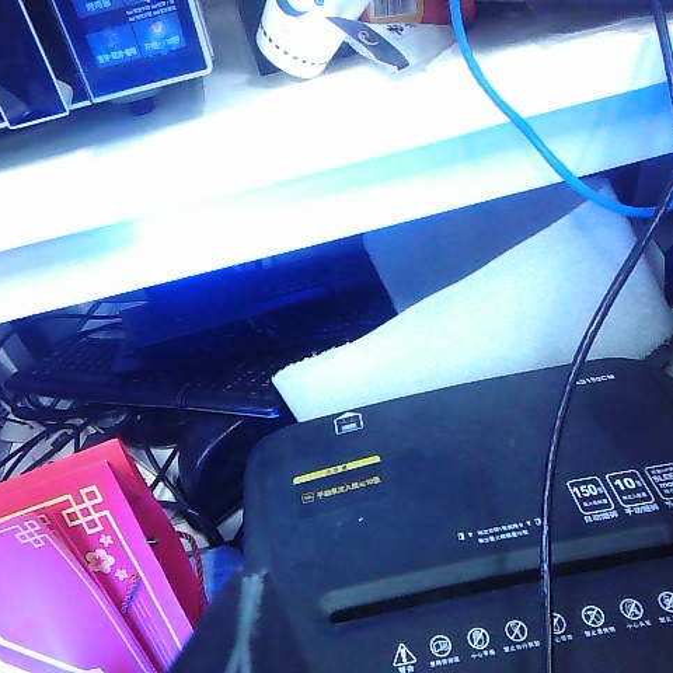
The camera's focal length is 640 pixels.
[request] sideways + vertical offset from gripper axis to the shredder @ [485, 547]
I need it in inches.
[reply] Right: 4.5 inches and down: 9.4 inches
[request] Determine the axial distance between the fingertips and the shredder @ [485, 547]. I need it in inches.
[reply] Approximately 8.3 inches
